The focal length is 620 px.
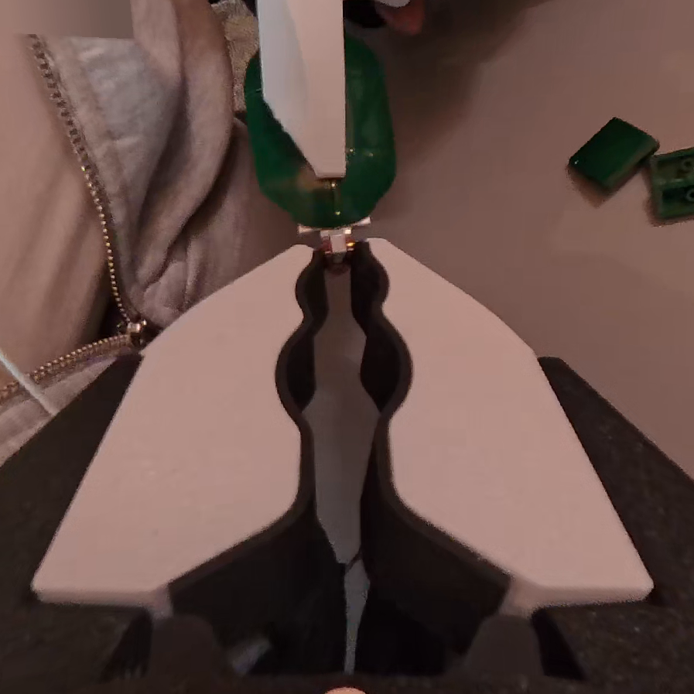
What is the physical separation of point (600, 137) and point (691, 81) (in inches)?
1.00

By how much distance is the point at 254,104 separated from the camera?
13.2 centimetres

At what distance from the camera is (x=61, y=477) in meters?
0.077

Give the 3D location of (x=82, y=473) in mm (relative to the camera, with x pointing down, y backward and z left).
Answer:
(15, -77, 32)

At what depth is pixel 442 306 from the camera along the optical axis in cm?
10.5

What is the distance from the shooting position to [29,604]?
64mm

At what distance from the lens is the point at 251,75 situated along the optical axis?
13.3 cm

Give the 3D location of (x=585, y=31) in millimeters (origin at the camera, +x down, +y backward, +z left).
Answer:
(-91, -171, -68)

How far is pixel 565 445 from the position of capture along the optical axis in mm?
81

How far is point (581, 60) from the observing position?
17.0 cm

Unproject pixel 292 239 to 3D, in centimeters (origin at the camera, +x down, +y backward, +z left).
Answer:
(-3.7, -20.8, 1.8)

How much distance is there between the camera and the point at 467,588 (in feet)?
0.223

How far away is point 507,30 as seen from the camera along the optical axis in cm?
18.4
